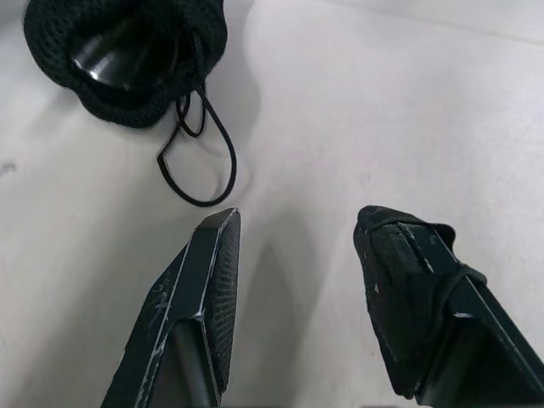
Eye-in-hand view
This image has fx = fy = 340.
Question: Say how far pixel [362, 165] is from the metal cup at pixel [115, 53]. Roughly is fine. Tell me briefly.
Answer: My estimate is 109 mm.

Question: I'd like to know how much farther pixel [362, 165] is than the metal cup at pixel [115, 53] from where the camera is. Roughly is fine. Tell me briefly.
Answer: Around 24 mm, I think.

Question: Seen from the camera, which is farther off, pixel [434, 161] or pixel [61, 245]? Tell me briefly.
Answer: Pixel [434, 161] lies farther out.

Question: Is pixel [33, 33] further away from the camera than pixel [456, 172]? Write 1 for yes and 0 for no.
Answer: 0

Question: Camera-to-pixel [250, 136] range? Roughly is fine. Tell me briefly.
Answer: Looks like 152 mm.

Question: Give the 3D distance separating pixel [250, 136] and pixel [456, 172]. Roughly is fine. Tell me briefly.
Answer: The distance is about 94 mm.

